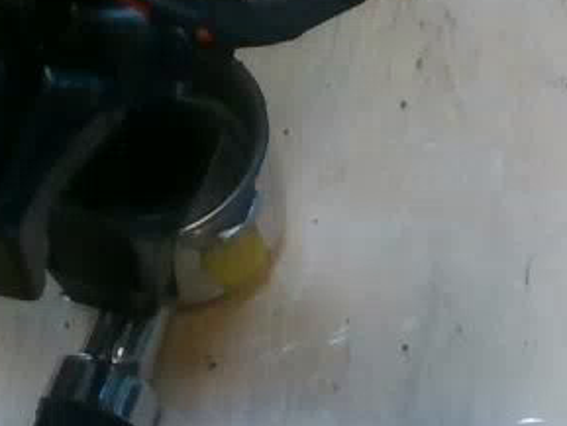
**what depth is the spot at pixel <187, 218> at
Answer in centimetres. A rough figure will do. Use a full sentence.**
The camera is separated from the spot at pixel <187, 218> by 26 centimetres.

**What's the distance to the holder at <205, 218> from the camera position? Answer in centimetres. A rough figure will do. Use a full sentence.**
The picture puts the holder at <205, 218> at a depth of 26 centimetres.

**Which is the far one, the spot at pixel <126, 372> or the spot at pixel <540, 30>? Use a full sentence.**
Out of the spot at pixel <126, 372> and the spot at pixel <540, 30>, the one further from the camera is the spot at pixel <540, 30>.

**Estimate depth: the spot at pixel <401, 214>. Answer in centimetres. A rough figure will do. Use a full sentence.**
From the lens, the spot at pixel <401, 214> is about 31 centimetres away.

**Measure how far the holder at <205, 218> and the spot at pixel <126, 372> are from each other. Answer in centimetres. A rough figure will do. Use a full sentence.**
The spot at pixel <126, 372> lies at a distance from the holder at <205, 218> of about 5 centimetres.

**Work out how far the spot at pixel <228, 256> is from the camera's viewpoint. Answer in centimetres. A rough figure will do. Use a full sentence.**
The z-distance from the camera to the spot at pixel <228, 256> is 28 centimetres.

